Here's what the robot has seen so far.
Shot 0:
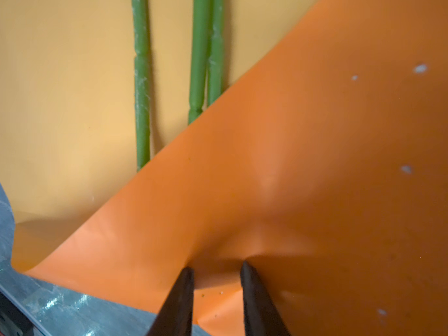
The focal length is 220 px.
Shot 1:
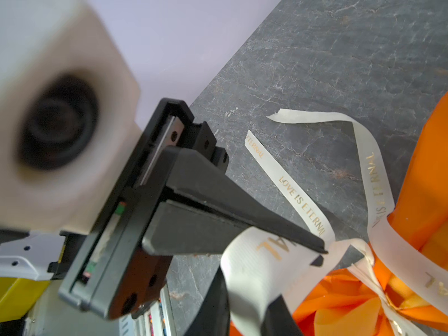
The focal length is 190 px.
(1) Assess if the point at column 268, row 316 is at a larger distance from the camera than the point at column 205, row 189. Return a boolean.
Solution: false
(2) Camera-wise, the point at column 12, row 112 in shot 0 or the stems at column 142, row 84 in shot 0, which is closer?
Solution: I'd say the stems at column 142, row 84 in shot 0.
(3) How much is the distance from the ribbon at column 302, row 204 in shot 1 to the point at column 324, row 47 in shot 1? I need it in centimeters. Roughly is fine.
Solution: I'd say 28 centimetres.
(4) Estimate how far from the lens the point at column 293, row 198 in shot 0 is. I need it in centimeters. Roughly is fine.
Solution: The depth is 7 centimetres.
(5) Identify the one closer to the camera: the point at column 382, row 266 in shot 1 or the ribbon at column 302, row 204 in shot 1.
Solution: The nearer one is the point at column 382, row 266 in shot 1.
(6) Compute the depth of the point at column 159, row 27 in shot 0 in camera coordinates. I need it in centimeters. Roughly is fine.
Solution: Close to 8 centimetres.
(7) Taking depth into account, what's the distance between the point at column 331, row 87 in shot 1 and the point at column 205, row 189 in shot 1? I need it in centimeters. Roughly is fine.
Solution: approx 30 centimetres
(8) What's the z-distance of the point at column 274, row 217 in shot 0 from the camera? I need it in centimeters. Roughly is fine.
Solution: About 8 centimetres.
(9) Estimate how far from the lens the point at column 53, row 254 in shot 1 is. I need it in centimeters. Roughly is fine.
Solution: Estimated at 31 centimetres.
